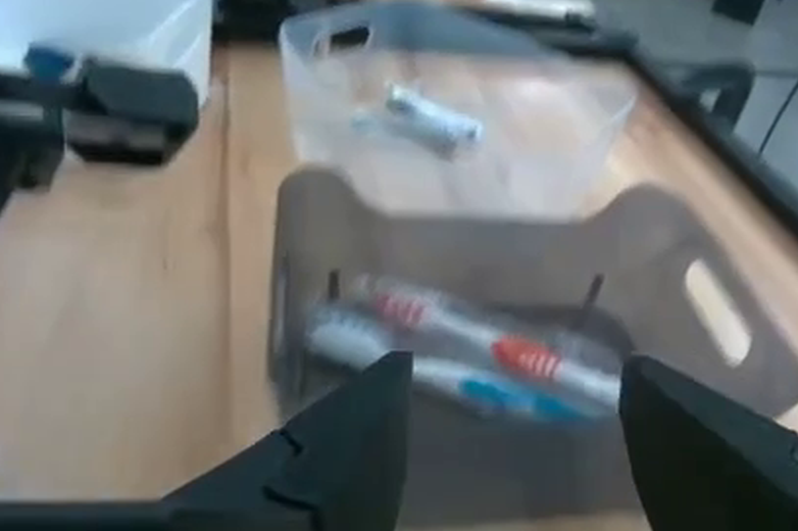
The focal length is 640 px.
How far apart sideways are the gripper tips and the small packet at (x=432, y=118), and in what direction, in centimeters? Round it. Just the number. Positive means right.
-4

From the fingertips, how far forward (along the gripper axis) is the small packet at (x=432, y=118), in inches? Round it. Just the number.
15

